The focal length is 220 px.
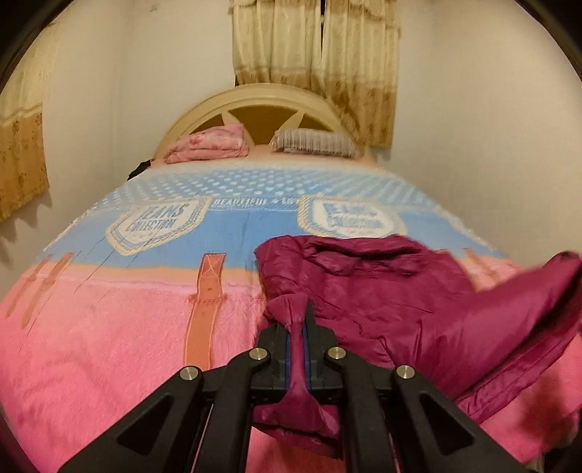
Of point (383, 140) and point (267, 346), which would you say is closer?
point (267, 346)

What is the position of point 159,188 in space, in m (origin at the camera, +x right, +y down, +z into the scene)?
(-0.557, -0.266, 0.800)

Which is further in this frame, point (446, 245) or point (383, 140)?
point (383, 140)

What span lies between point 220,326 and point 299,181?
0.715 meters

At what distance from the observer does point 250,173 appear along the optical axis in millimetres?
969

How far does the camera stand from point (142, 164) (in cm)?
150.8

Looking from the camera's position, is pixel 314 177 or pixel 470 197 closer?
pixel 314 177

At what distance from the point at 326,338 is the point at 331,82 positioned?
1952 mm

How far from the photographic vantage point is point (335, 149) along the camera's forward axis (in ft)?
4.681

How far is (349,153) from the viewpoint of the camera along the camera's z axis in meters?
1.445

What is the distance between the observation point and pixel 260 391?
64 millimetres

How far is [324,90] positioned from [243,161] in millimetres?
952

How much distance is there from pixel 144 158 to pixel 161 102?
0.534 metres

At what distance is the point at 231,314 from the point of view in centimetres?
32.6

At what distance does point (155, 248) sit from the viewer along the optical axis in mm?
449

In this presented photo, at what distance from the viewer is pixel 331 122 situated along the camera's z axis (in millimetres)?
1587

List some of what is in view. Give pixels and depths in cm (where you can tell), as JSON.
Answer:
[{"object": "folded pink quilt", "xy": [211, 144], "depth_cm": 122.6}, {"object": "striped pillow", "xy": [313, 142], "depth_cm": 140.8}, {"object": "cream headboard", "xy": [262, 98], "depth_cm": 143.5}, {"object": "maroon puffer jacket", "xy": [382, 291]}]

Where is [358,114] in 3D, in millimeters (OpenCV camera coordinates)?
(543, -1127, 1544)
